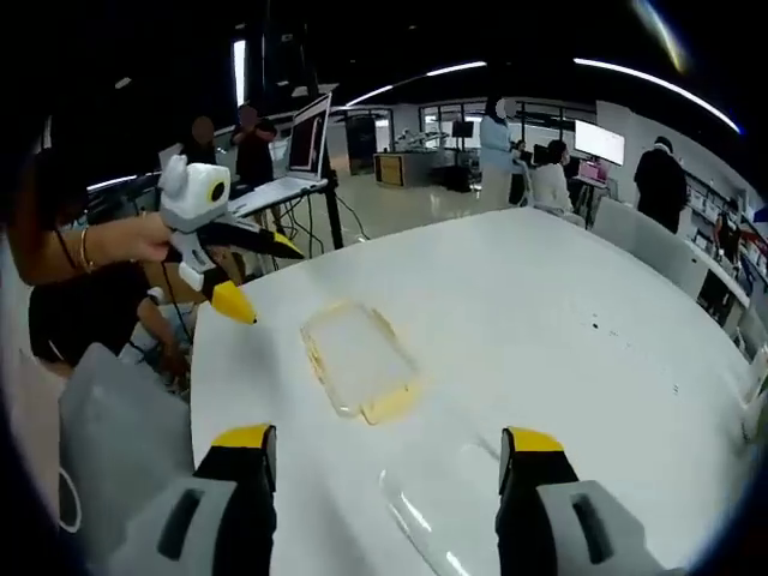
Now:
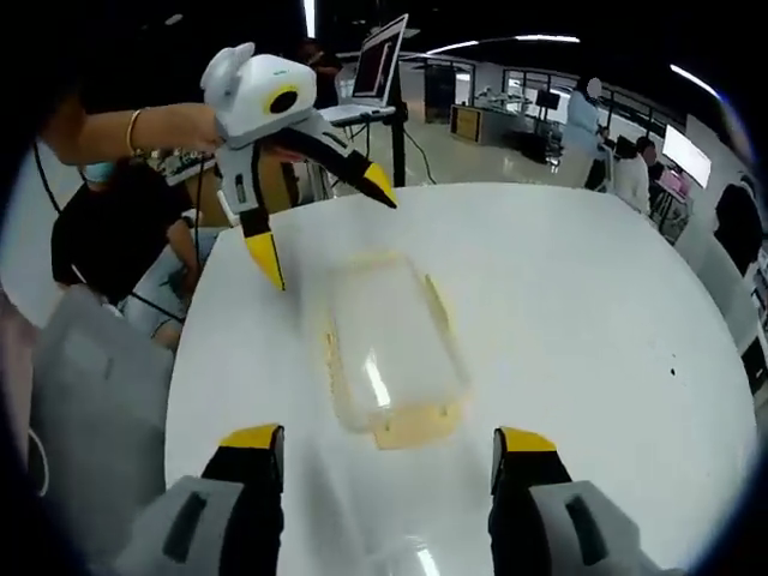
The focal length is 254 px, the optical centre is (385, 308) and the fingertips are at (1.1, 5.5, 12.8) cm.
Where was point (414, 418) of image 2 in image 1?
[388, 398]
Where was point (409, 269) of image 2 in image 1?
[360, 309]
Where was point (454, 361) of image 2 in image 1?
[405, 359]
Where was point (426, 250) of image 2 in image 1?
[375, 293]
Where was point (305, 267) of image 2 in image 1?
[280, 322]
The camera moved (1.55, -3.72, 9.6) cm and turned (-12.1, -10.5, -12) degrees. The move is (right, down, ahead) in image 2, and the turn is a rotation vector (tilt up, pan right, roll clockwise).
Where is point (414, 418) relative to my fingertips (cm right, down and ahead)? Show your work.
Same point in image 1: (388, 398)
Lens distortion: small
Corrected for the turn = (388, 398) rotated by (12.1, 10.5, 12) degrees = (421, 346)
Parallax in y = 346 - 418 = -72 px
Pixels from centre = 346 - 308 = 38 px
Depth = (focal length * move down - pixels from centre * move ahead) / parallax = (254 * (-3.72) - 38 * 9.6) / (-72) = (-944.88 - 364.8) / (-72) = -1309.68 / (-72) = 18.2 cm
Right of the camera: about 2.2 cm
Down from the camera: about 8.5 cm
Offset = (right, down, depth) - fingertips = (2.2, 8.5, 18.2) - (1.1, 5.5, 12.8) = (1.1, 3.0, 5.4) cm
Between the fingers? no
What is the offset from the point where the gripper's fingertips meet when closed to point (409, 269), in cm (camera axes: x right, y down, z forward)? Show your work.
Same point in image 1: (360, 309)
Lens distortion: small
Corrected for the turn = (360, 309) rotated by (12.1, 10.5, 12) degrees = (413, 254)
Parallax in y = 254 - 269 = -15 px
Pixels from centre = 254 - 308 = -54 px
Depth = (focal length * move down - pixels from centre * move ahead) / parallax = (254 * (-3.72) - (-54) * 9.6) / (-15) = (-944.88 - (-518.4)) / (-15) = -426.48 / (-15) = 28.4 cm
Right of the camera = (x - centre x) * depth / focal length = (409 - 385) * 28.4 / 254 = 2.7 cm
Down from the camera = (y - centre y) * depth / focal length = (269 - 308) * 28.4 / 254 = -4.4 cm
Offset = (right, down, depth) - fingertips = (2.7, -4.4, 28.4) - (1.1, 5.5, 12.8) = (1.6, -9.9, 15.6) cm
Between the fingers? no
